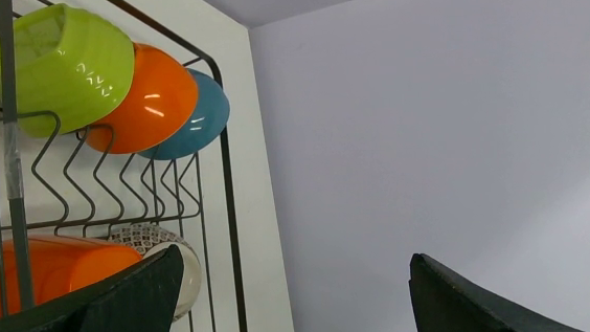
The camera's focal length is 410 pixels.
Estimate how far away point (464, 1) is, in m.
0.75
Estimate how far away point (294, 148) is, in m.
0.89
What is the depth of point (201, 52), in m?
0.45
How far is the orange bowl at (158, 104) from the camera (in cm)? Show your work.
Real size: about 9.7 cm
Opposite edges: (122, 153), (174, 60)
Size in pixels = sqrt((174 - 122)^2 + (153 - 60)^2) = 107 px
Depth = focal length * real size / size in pixels = 410 * 9.7 / 107 = 37.2 cm
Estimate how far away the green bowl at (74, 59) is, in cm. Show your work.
Real size: about 8.7 cm
Opposite edges: (72, 8), (76, 129)
Size in pixels = sqrt((76 - 72)^2 + (129 - 8)^2) = 121 px
Depth = focal length * real size / size in pixels = 410 * 8.7 / 121 = 29.5 cm
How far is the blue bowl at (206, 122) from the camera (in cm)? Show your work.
Real size: about 9.6 cm
Opposite edges: (170, 159), (216, 82)
Size in pixels = sqrt((216 - 170)^2 + (159 - 82)^2) = 90 px
Depth = focal length * real size / size in pixels = 410 * 9.6 / 90 = 43.7 cm
